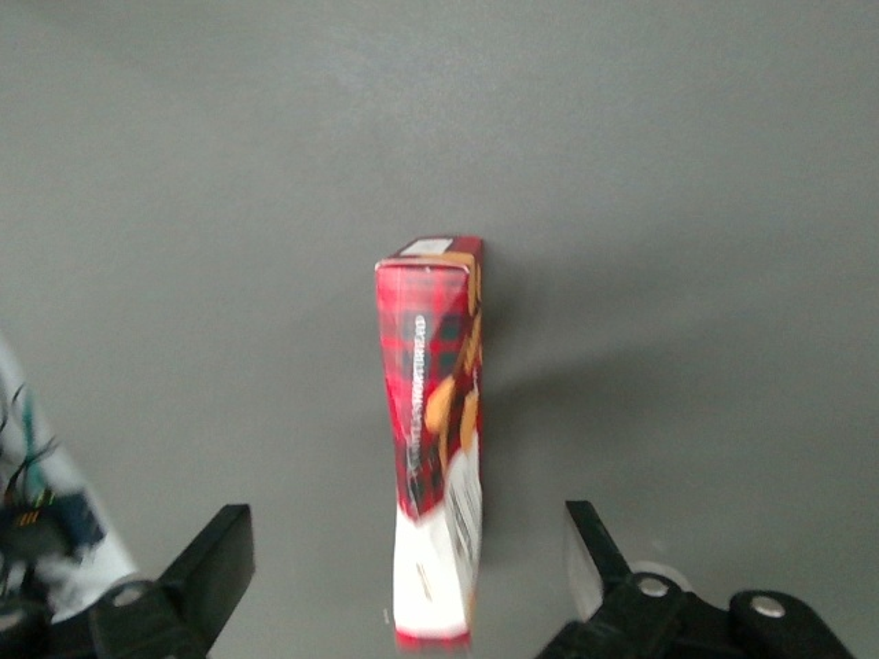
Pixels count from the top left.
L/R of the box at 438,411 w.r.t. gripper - right
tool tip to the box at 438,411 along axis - 87 millimetres
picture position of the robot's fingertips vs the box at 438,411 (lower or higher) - lower
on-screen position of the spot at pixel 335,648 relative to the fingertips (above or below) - below
